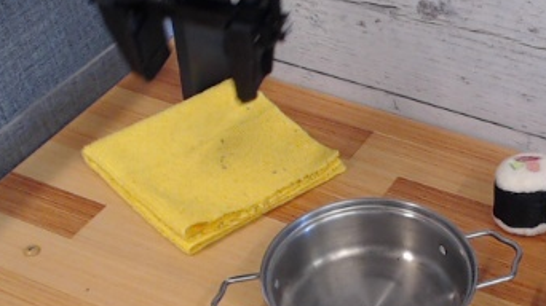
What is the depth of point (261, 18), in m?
0.45
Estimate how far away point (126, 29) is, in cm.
46.4
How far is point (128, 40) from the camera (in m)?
0.47
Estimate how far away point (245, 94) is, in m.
0.48
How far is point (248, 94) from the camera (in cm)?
47.8
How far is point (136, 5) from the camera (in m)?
0.46
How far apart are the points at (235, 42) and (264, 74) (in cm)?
4.1
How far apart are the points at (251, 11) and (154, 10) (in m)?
0.05
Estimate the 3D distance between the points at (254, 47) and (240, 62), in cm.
1.5
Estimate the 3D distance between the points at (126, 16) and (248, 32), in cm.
6.5
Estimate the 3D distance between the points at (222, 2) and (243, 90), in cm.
4.3
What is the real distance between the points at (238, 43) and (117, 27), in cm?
6.4
